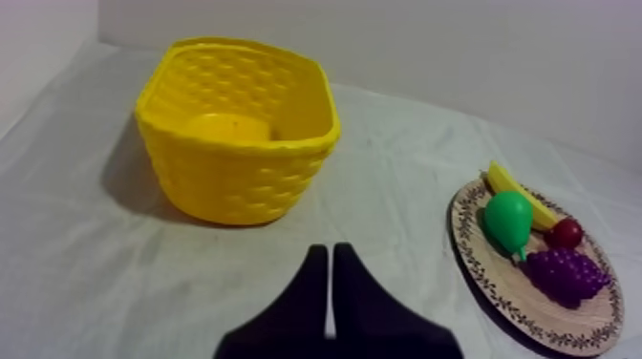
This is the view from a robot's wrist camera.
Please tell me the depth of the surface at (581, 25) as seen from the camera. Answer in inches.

24.7 in

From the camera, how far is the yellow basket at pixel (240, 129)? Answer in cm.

49.4 cm

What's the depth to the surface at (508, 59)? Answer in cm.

67.9 cm

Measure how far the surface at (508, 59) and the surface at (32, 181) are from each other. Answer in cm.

84.6 cm

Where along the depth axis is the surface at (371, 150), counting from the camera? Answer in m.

0.541 m

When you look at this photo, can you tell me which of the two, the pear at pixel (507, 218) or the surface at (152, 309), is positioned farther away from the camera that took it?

the pear at pixel (507, 218)

